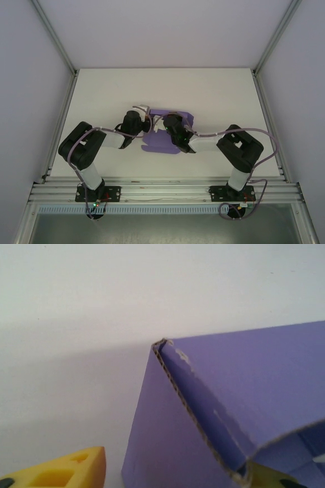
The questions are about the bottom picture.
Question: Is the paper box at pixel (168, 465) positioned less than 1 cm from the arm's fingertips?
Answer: Nope

